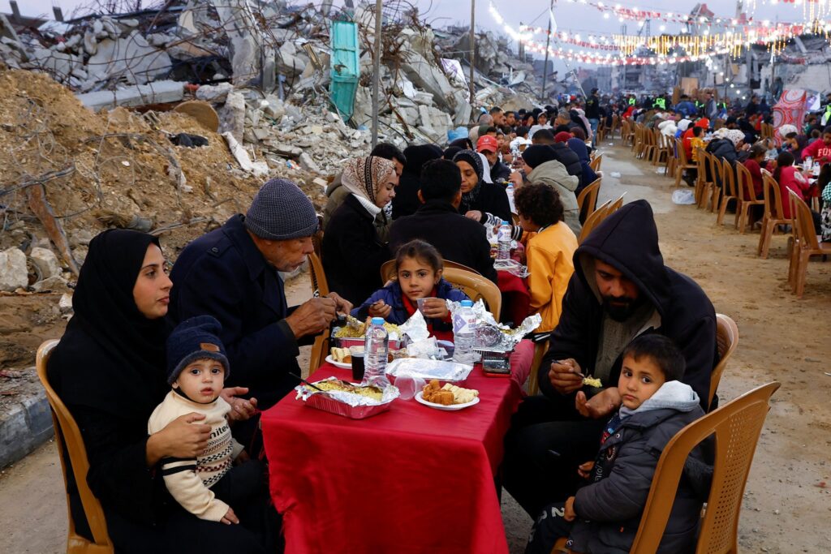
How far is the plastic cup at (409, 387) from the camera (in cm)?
266.4
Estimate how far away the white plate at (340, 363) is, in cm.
303.1
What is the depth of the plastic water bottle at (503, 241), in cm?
506.2
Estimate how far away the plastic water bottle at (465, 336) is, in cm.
299.8
